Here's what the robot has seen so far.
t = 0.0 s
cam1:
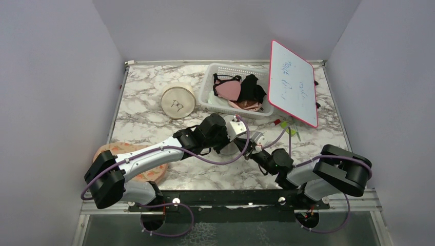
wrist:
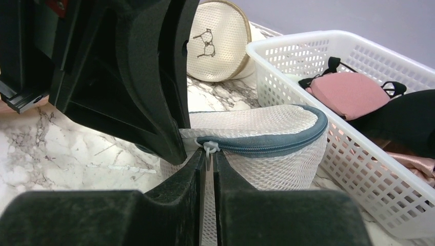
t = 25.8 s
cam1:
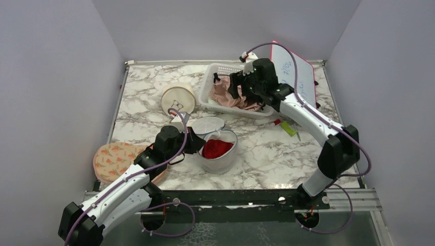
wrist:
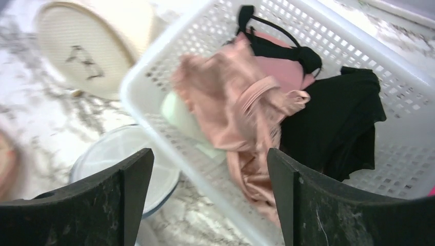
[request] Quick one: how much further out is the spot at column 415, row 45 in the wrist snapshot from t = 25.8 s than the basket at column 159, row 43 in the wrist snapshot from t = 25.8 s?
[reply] Depth difference is 7 cm.
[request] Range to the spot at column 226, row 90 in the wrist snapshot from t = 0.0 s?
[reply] Close to 44 cm.
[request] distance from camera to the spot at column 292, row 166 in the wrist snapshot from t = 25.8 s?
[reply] 11 cm from the camera.
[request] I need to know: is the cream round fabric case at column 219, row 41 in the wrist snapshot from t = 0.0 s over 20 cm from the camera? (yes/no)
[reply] Yes
